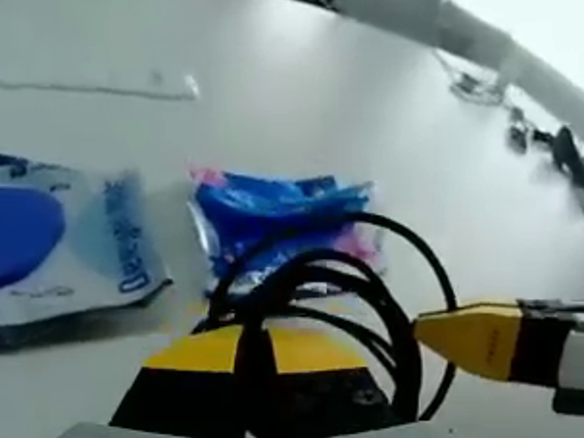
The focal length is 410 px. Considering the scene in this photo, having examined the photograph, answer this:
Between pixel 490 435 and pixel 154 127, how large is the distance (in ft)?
1.129

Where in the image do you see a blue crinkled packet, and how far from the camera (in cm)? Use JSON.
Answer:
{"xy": [281, 212], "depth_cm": 25.8}

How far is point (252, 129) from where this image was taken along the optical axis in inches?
14.84

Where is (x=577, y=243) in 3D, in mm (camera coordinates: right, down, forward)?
(429, 54, 503)

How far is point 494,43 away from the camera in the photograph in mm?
2052

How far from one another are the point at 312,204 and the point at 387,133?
0.268 m

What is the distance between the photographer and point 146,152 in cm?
29.2

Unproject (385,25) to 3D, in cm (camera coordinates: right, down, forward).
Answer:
(32.6, -62.6, 122.4)

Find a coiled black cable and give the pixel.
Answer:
[348, 279]

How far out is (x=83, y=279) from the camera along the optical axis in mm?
183

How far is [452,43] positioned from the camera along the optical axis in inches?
90.08

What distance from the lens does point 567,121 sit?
1756 millimetres

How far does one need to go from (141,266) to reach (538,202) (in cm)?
58.3

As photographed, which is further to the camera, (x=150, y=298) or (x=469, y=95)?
(x=469, y=95)

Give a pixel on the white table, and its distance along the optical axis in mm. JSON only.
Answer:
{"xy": [358, 97], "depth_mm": 559}

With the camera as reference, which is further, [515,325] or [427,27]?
[427,27]

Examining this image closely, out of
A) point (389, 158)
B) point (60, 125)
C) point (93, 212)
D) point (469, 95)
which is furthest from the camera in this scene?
point (469, 95)

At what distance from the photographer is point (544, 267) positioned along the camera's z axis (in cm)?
40.5

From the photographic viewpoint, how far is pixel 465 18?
85.78 inches

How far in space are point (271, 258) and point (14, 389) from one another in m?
0.165
